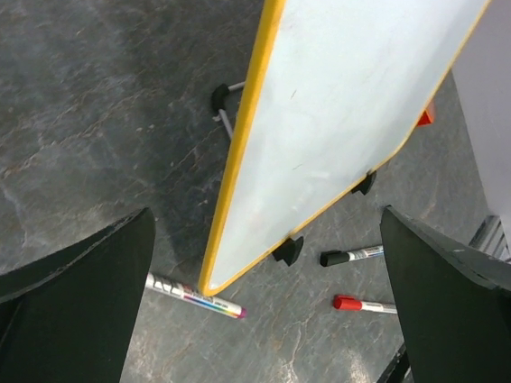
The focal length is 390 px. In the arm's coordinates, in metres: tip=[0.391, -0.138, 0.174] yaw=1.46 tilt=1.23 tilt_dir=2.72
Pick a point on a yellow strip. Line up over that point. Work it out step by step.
Yellow strip: at (209, 292)
Going straight down, the gripper lands at: (112, 237)
Error right in the picture ~ 0.064 m
Error up in the picture ~ -0.038 m
Picture right, in the arm's axes = (cos(yaw), sin(yaw)) = (cos(1.46), sin(1.46)) = (0.111, 0.994)
Picture up, in the arm's axes = (-sin(yaw), cos(yaw)) = (-0.994, 0.111)
Move = error right * picture right + error up * picture up = 0.064 * (0.111, 0.994) + (-0.038) * (-0.994, 0.111) = (0.045, 0.059) m
Goal = tip + move = (0.391, -0.138) + (0.045, 0.059) = (0.436, -0.079) m
Distance to move = sqrt(0.045**2 + 0.059**2) = 0.074 m
Lined up before moving (within 0.02 m)? 0.074 >= 0.02, so no
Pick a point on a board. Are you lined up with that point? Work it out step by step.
Board: at (371, 13)
Going straight down, the gripper lands at: (112, 237)
Error right in the picture ~ 0.062 m
Error up in the picture ~ 0.111 m
Picture right, in the arm's axes = (cos(yaw), sin(yaw)) = (cos(1.46), sin(1.46)) = (0.111, 0.994)
Picture up, in the arm's axes = (-sin(yaw), cos(yaw)) = (-0.994, 0.111)
Move = error right * picture right + error up * picture up = 0.062 * (0.111, 0.994) + 0.111 * (-0.994, 0.111) = (-0.103, 0.074) m
Goal = tip + move = (0.391, -0.138) + (-0.103, 0.074) = (0.288, -0.064) m
Distance to move = sqrt((-0.103)**2 + 0.074**2) = 0.127 m
Lined up (within 0.02 m)? 0.127 >= 0.02, so no
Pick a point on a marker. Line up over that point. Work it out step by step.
Marker: at (171, 288)
Going straight down, the gripper lands at: (112, 237)
Error right in the picture ~ 0.043 m
Error up in the picture ~ -0.036 m
Picture right, in the arm's axes = (cos(yaw), sin(yaw)) = (cos(1.46), sin(1.46)) = (0.111, 0.994)
Picture up, in the arm's axes = (-sin(yaw), cos(yaw)) = (-0.994, 0.111)
Move = error right * picture right + error up * picture up = 0.043 * (0.111, 0.994) + (-0.036) * (-0.994, 0.111) = (0.041, 0.039) m
Goal = tip + move = (0.391, -0.138) + (0.041, 0.039) = (0.432, -0.099) m
Distance to move = sqrt(0.041**2 + 0.039**2) = 0.057 m
Lined up before moving (within 0.02 m)? 0.057 >= 0.02, so no
